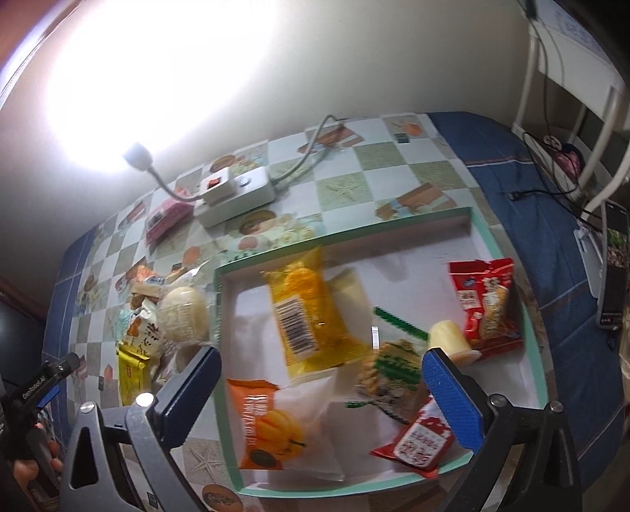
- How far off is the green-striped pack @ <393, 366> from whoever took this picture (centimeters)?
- 16.8 cm.
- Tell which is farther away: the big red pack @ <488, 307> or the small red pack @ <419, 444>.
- The big red pack.
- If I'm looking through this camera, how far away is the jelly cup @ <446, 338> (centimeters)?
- 17.0 cm.
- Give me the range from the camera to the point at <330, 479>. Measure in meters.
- 0.145 m.
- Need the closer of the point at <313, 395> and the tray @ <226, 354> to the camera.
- The point at <313, 395>.
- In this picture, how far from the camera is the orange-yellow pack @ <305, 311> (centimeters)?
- 19.0 cm.
